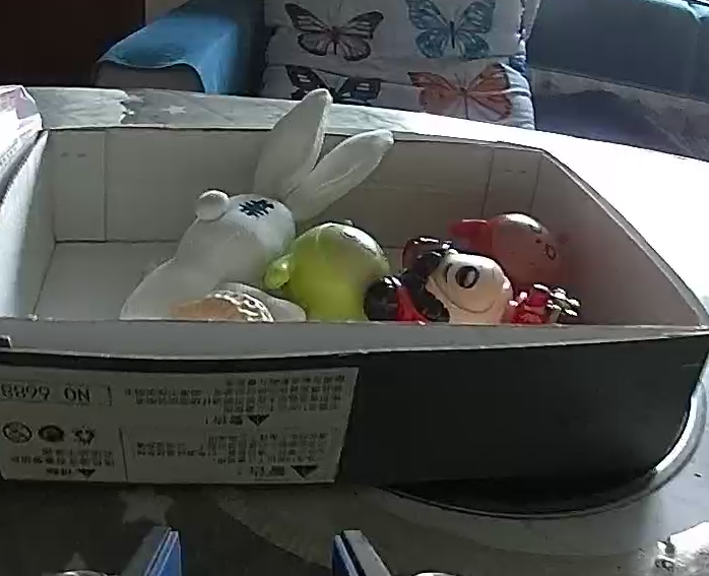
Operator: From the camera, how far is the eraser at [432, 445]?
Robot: Not in this picture.
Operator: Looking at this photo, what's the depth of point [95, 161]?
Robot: ~37.4 cm.
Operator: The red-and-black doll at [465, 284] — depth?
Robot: ~30.9 cm.
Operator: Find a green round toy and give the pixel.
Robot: [333, 284]
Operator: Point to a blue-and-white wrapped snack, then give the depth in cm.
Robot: Can't see any blue-and-white wrapped snack.
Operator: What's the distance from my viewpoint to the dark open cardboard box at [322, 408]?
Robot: ~23.8 cm.
